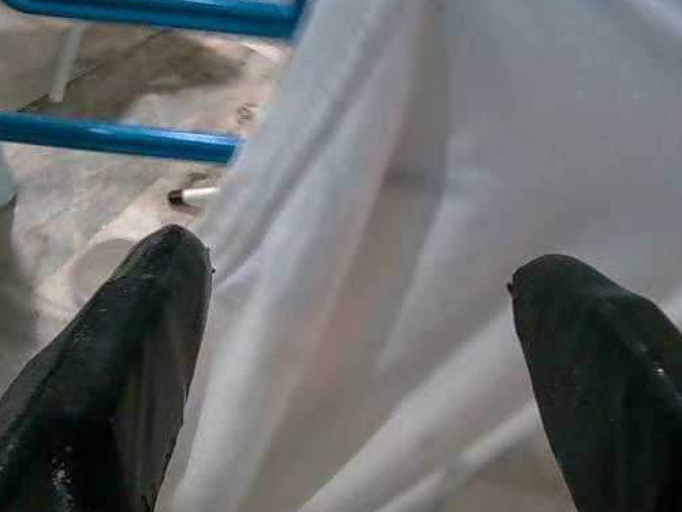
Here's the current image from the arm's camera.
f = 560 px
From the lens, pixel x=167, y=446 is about 7.5 centimeters away.
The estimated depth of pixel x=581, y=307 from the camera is 8.1 centimeters.
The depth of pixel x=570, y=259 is 9.7 centimeters.
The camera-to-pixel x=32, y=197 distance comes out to 95.8 centimeters.
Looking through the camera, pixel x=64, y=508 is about 5.8 centimeters away.
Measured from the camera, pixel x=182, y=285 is 8.1 centimeters away.
